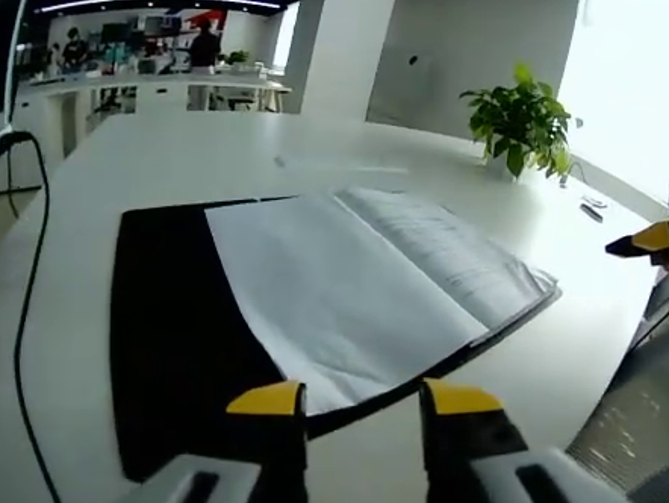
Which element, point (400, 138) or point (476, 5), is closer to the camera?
point (400, 138)

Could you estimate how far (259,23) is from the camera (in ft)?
17.84

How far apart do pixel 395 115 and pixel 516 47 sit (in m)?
1.68

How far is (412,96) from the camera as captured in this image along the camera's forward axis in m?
3.18

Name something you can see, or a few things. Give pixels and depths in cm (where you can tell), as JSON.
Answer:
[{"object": "open black folder", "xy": [170, 329], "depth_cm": 21.7}, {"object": "white table", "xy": [330, 152], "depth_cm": 71.5}, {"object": "printed page", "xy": [442, 253], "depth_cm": 35.9}, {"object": "blank page", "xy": [315, 299], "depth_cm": 27.5}, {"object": "potted plant", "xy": [524, 128], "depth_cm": 76.2}, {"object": "black cable", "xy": [26, 299]}]

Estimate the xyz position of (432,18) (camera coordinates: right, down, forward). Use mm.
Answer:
(1064, -2667, 2823)

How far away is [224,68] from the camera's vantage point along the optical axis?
151.44 inches

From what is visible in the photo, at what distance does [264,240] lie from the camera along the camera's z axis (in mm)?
341

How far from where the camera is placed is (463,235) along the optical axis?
426 mm

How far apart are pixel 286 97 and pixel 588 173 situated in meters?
2.84

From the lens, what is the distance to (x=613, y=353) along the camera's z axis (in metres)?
0.25

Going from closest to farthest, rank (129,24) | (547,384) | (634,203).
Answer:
(547,384)
(634,203)
(129,24)

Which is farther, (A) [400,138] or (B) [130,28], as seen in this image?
(B) [130,28]

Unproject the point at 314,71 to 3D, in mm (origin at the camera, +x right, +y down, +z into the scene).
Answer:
(-215, -1620, 2570)

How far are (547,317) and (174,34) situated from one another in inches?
216.13

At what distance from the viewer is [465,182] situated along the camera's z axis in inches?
28.13

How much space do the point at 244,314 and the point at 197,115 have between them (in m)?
0.86

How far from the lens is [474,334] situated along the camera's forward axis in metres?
0.25
